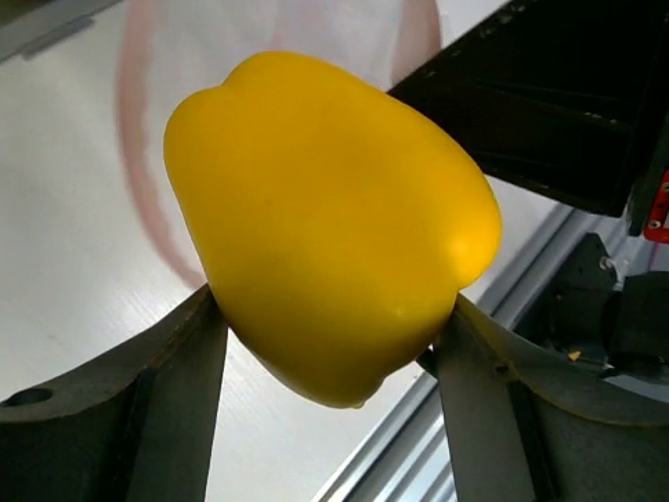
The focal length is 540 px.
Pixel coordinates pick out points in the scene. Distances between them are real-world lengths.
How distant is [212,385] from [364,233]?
0.048 meters

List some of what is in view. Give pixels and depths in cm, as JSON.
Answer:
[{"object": "yellow pepper", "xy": [331, 221], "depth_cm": 11.4}]

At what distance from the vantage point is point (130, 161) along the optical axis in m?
0.335

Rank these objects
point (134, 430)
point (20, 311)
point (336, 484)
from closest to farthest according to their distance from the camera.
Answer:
point (134, 430), point (20, 311), point (336, 484)

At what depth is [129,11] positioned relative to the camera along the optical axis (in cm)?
33.3

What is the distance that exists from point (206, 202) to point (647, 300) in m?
0.428

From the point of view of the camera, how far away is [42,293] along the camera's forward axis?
31.1 cm

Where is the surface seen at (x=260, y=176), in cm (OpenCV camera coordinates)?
(-1.6, -1.7, 12.0)

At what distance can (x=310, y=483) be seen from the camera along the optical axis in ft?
1.330

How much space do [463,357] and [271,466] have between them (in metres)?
0.316

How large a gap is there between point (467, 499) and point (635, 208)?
0.260 feet

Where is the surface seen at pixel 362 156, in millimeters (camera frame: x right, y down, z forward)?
(6, -21, 121)

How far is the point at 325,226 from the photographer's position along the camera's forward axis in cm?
11.3

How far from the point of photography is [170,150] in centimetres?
13.5

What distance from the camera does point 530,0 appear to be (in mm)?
130

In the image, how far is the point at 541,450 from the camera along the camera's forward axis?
70 mm

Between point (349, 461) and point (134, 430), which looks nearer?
point (134, 430)
